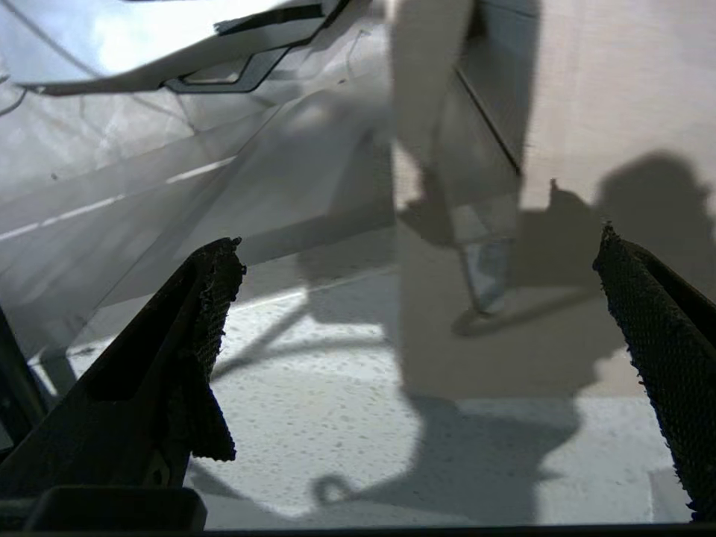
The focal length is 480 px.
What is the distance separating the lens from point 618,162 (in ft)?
0.554

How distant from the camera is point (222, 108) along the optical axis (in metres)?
0.961

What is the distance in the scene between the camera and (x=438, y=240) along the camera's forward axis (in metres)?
0.195

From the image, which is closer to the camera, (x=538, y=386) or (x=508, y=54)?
(x=508, y=54)

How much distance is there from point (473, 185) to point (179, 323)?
0.416 ft

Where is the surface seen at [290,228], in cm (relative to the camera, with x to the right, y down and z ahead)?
(-4.7, -2.8, 33.9)

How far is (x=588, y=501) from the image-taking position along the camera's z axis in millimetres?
274

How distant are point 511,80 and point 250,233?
0.795 feet

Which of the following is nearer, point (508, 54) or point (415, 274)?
point (508, 54)

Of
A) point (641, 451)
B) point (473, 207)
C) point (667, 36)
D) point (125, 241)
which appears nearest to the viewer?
point (667, 36)

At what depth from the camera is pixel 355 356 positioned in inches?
9.26

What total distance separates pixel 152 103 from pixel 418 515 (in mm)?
934

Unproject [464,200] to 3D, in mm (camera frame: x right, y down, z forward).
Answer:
(41, -26, 185)

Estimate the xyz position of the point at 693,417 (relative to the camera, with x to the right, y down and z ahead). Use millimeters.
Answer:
(57, 25, 79)

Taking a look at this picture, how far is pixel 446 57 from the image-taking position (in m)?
0.159

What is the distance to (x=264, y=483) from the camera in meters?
0.294

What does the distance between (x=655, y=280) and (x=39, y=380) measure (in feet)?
0.948

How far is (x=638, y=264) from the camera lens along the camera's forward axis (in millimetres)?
100

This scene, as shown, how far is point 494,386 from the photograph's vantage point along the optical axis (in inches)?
9.22

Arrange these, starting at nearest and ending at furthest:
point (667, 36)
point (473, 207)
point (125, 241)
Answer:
point (667, 36), point (473, 207), point (125, 241)

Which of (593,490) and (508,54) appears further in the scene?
(593,490)

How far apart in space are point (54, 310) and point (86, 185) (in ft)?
1.876

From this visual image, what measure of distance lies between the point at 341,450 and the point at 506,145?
0.625 feet
